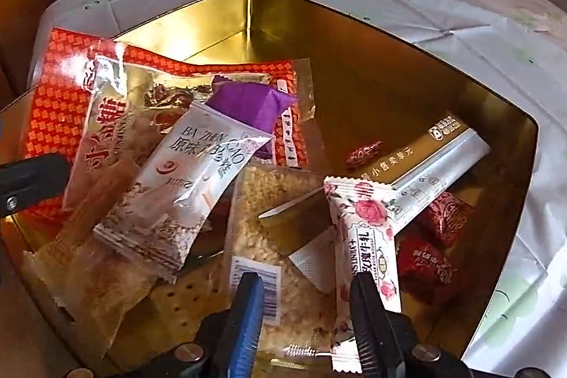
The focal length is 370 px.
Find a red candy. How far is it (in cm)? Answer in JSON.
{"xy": [448, 214], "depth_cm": 19.7}
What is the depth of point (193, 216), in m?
0.147
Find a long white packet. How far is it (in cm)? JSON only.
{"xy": [159, 216], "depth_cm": 14.1}
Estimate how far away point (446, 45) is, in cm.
36.4
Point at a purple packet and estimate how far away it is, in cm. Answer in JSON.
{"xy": [252, 103], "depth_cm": 19.8}
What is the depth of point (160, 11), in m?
0.358
